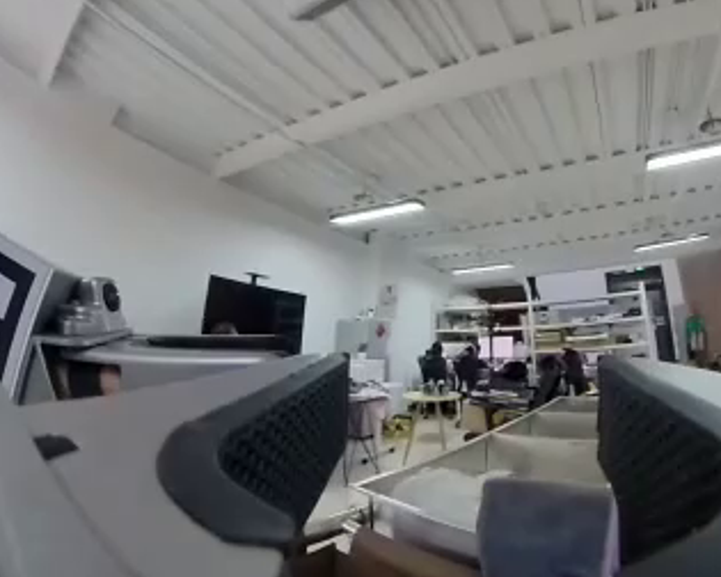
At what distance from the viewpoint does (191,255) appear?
11.551 feet

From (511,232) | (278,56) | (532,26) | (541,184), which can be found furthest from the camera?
(511,232)

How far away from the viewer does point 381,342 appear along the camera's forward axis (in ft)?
16.462

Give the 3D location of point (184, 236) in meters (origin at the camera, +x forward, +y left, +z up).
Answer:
(3.462, 1.760, 0.427)

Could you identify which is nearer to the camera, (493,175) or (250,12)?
(250,12)

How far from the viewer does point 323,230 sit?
16.102 feet

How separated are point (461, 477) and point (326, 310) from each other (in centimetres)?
443.3

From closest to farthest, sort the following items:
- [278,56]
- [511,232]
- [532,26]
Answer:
[532,26] < [278,56] < [511,232]

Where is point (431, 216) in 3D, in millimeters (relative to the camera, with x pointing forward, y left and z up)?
(4540, -936, 954)

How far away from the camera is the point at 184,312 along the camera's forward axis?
135.39 inches

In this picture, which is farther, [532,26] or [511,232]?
[511,232]

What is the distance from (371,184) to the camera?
147.75 inches

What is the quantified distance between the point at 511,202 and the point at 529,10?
9.088 ft

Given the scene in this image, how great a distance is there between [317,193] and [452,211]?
1.735 metres

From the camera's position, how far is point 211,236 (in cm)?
368.8

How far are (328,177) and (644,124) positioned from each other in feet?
10.573

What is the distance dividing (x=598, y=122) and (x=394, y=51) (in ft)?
5.735

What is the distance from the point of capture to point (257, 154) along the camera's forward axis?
3.088 meters

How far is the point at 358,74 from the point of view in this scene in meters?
2.058

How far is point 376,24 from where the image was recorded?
1.599m

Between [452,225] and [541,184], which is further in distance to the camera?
[452,225]

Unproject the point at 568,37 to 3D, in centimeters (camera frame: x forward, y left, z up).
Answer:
(129.8, -109.6, 135.9)

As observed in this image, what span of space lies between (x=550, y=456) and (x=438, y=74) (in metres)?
2.128
